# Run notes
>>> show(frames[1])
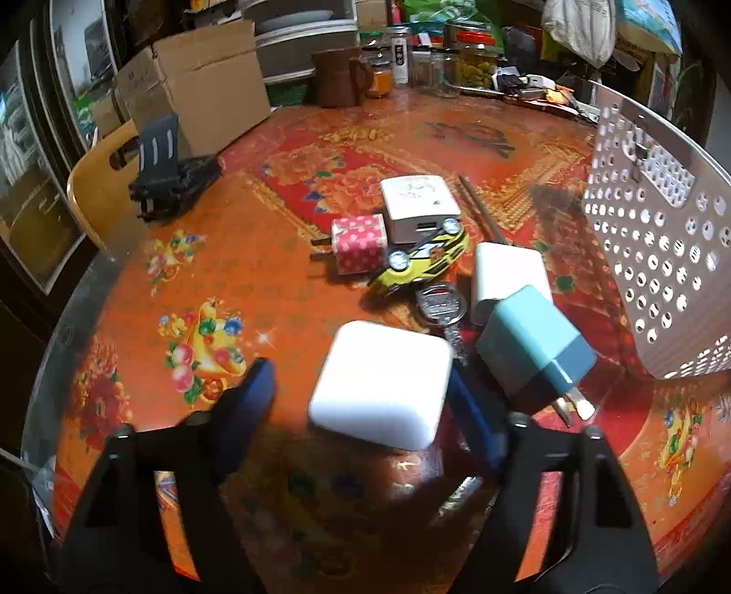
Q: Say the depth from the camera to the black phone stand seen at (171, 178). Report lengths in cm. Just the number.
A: 22.6
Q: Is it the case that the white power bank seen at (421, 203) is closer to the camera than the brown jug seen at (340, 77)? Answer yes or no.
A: Yes
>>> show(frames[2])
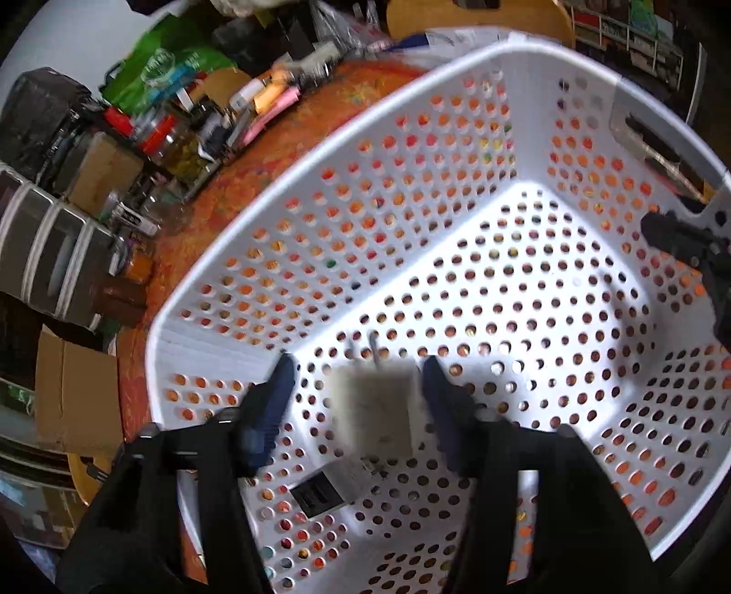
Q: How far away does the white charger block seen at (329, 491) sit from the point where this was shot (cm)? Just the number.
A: 13.3
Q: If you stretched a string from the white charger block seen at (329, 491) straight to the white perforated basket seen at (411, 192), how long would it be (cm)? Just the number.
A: 18.7
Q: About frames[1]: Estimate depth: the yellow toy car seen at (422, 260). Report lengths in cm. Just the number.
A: 13.9
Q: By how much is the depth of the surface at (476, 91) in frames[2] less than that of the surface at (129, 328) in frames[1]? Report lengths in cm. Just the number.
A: 4.9
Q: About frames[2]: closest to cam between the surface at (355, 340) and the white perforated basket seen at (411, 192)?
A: white perforated basket seen at (411, 192)
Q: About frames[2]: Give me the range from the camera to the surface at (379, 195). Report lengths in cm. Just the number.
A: 15.5
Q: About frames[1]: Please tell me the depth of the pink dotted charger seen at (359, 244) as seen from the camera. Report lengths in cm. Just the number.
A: 15.0
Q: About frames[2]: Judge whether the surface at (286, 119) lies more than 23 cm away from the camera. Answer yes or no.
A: Yes
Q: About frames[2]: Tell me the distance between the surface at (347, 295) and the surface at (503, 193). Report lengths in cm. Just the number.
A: 14.8
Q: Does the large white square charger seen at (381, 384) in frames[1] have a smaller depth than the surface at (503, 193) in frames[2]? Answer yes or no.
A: Yes
